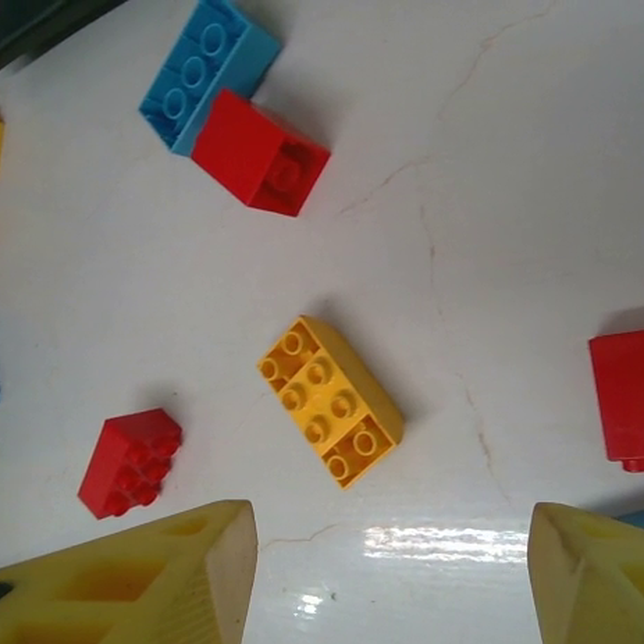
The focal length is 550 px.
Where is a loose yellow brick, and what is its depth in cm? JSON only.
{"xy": [330, 399], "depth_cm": 20.9}
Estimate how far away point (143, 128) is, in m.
0.28
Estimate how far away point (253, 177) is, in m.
0.21
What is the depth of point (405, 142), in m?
0.21
